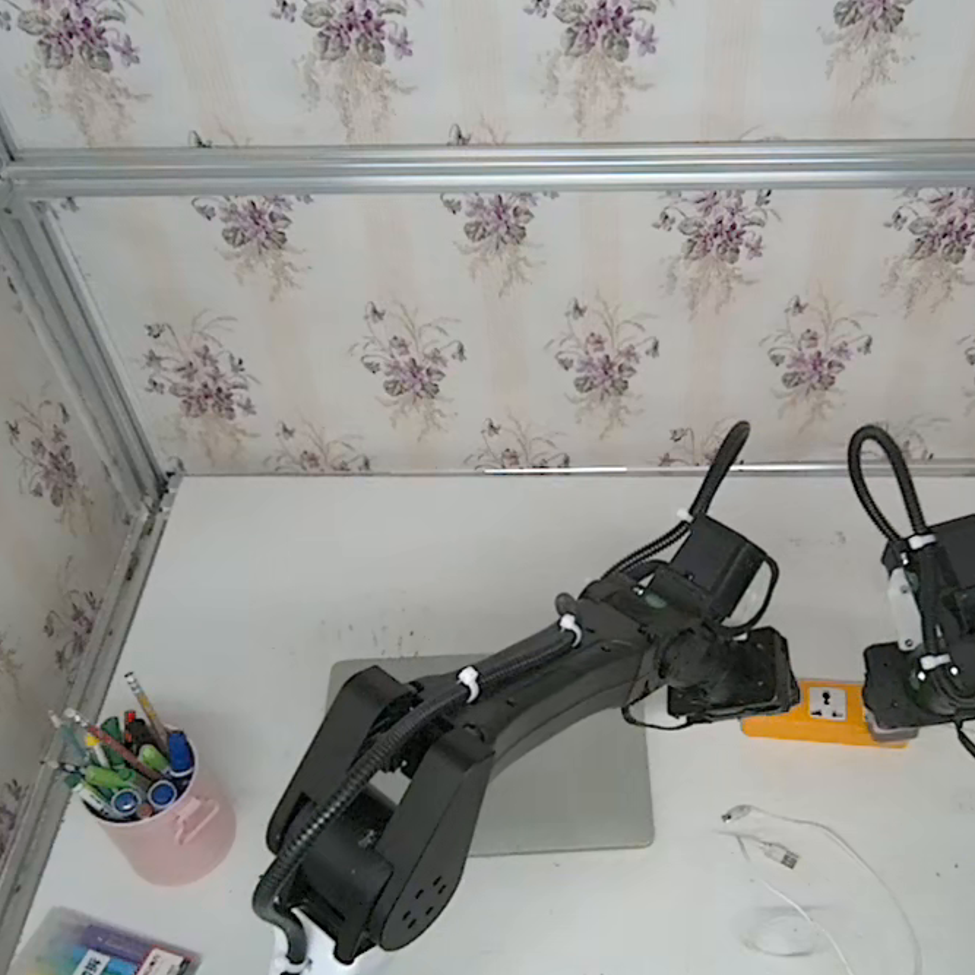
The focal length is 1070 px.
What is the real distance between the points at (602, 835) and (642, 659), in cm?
29.9
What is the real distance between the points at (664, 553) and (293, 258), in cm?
53.7
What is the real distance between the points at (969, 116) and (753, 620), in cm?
51.7
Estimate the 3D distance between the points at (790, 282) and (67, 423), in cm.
75.8
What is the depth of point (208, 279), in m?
1.055
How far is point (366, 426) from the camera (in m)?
1.202
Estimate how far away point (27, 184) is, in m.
0.941
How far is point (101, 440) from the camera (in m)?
1.157
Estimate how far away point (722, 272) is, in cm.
108.7
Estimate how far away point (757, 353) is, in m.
1.158
